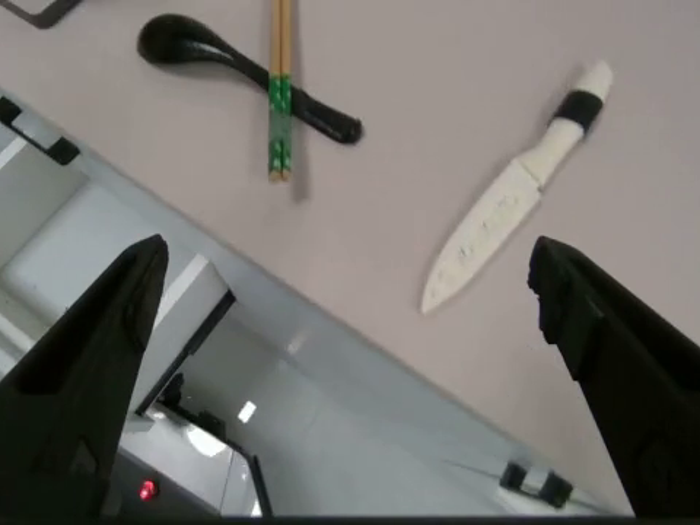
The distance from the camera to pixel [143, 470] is 0.748 metres.
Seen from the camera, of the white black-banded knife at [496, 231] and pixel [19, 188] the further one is pixel [19, 188].
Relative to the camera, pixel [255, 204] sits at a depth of 0.289 metres.
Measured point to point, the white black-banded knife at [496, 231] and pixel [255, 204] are 0.145 metres apart.
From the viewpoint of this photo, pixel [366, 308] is 0.272 metres away.
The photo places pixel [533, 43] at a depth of 0.349 metres.
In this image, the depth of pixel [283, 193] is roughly 0.293 metres.
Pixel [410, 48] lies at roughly 0.339 metres from the camera.
